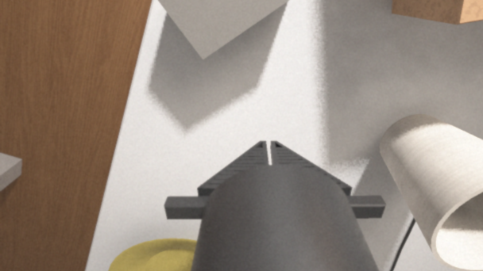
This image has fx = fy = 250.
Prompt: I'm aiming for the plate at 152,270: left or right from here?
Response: Confirmed: left.

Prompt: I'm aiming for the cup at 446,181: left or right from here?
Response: Confirmed: right.

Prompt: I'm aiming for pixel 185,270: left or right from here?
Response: Confirmed: left.

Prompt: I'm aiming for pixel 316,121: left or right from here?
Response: Confirmed: right.

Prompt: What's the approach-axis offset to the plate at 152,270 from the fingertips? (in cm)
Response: 6.3 cm in the pointing direction.

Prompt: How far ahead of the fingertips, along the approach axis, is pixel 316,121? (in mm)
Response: It's 72 mm.

